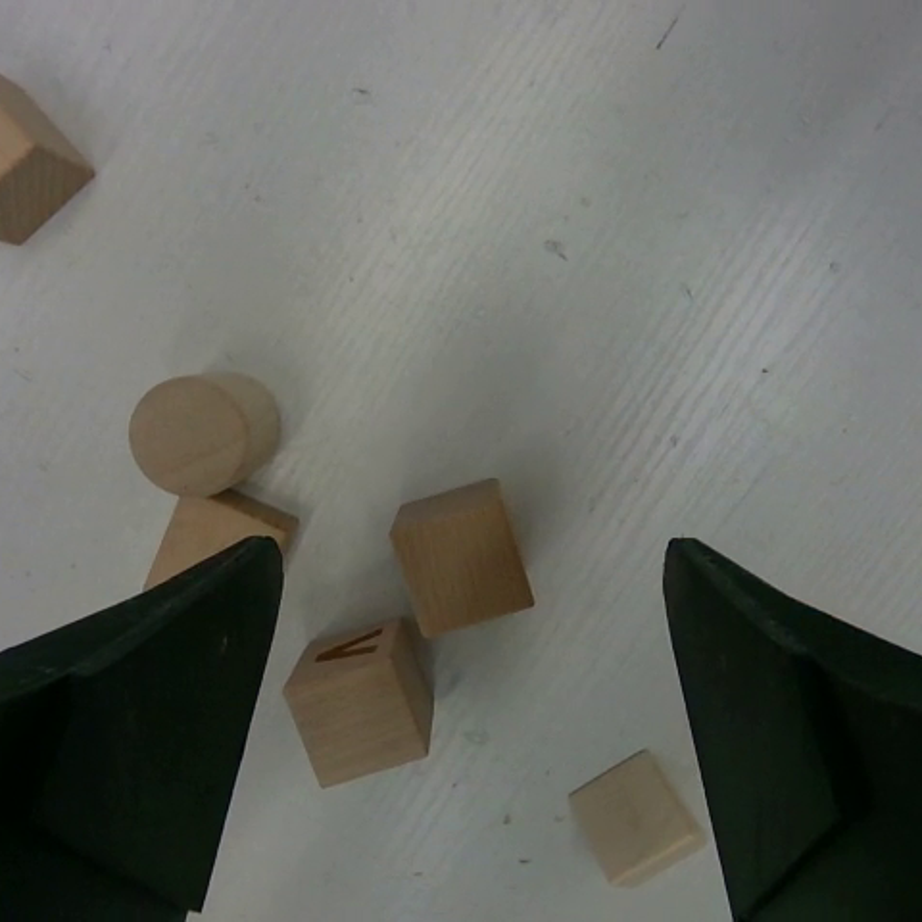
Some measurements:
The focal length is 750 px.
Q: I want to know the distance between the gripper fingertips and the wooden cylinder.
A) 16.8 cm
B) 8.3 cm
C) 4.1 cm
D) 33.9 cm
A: B
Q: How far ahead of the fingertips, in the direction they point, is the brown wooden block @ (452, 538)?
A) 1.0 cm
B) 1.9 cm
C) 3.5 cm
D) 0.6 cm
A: C
